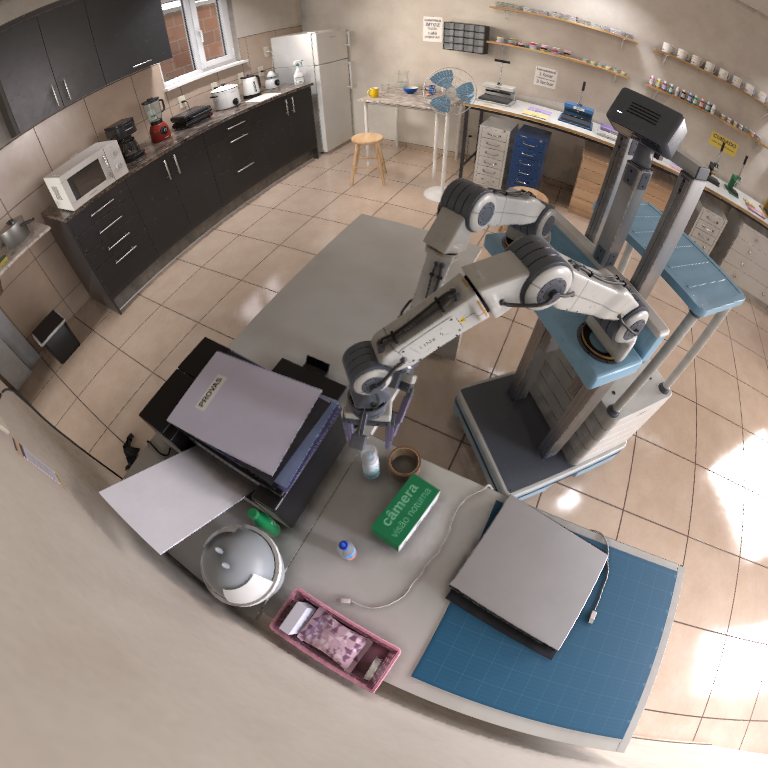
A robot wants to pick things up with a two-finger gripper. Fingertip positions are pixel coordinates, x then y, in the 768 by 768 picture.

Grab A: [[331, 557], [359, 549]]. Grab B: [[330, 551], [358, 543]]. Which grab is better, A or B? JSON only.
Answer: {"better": "B", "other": "slips"}

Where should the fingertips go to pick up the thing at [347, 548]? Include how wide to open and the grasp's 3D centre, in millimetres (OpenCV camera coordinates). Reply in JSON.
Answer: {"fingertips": [[335, 557], [353, 536]], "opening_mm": 57, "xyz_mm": [-80, 332, 729]}

